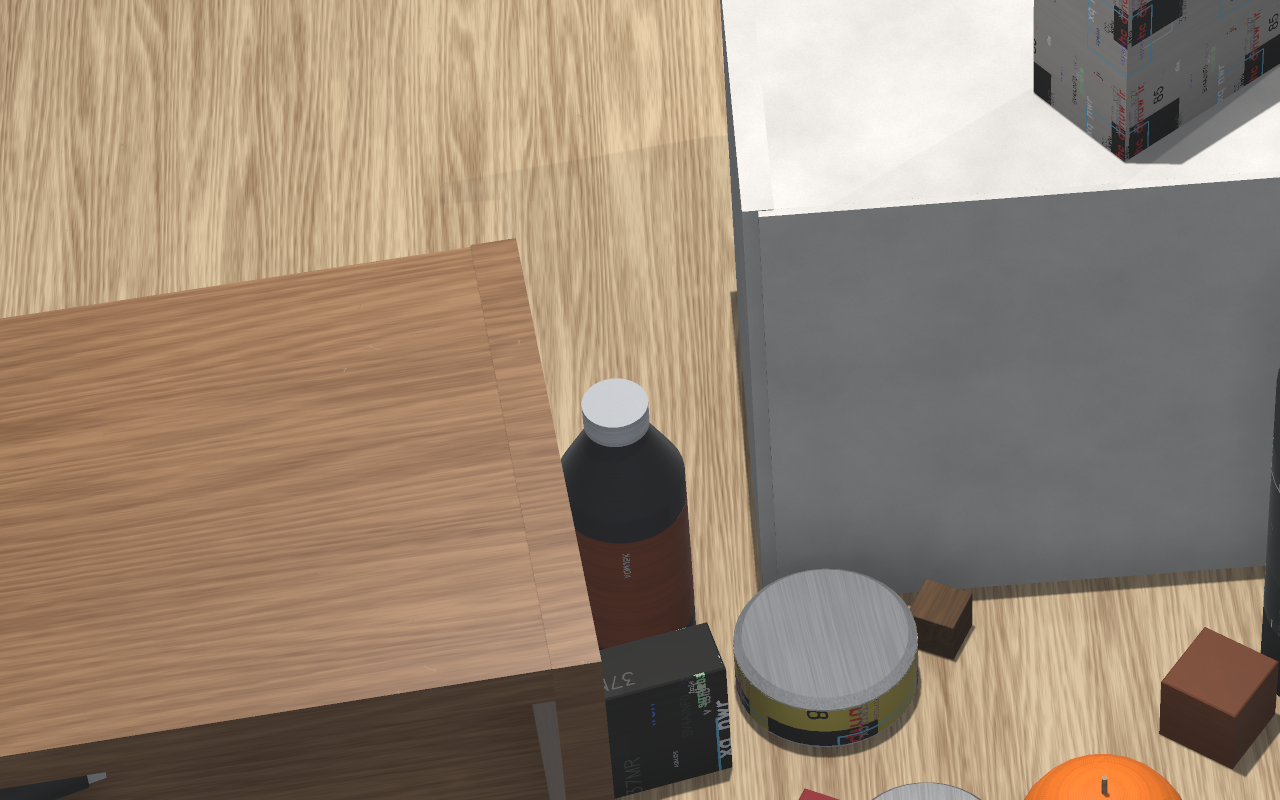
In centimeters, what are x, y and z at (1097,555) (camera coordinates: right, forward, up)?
(21.5, 230.5, -7.3)

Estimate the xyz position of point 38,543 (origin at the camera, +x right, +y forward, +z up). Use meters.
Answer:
(-0.222, 1.811, -0.053)

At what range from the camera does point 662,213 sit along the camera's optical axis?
2.498m

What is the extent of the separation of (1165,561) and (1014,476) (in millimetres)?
99

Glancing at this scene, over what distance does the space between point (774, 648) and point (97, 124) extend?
1.748 feet

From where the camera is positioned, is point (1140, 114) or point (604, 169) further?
point (604, 169)

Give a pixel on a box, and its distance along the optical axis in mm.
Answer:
(666, 709), 2207 mm

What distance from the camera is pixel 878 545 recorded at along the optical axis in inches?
90.20

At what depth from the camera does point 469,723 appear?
6.555ft

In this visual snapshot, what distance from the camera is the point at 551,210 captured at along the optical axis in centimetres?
250.4

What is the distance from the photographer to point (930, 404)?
7.289 ft

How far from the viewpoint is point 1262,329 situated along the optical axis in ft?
7.208

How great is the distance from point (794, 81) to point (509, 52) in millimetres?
426

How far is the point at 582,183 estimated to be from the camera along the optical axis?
8.253 ft

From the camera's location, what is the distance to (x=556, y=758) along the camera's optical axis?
1.840 meters

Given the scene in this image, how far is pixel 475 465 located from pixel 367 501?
0.140 feet

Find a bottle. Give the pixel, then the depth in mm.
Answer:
(629, 517), 2213 mm

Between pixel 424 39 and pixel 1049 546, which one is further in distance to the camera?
pixel 424 39

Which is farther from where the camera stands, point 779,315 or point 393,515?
point 779,315
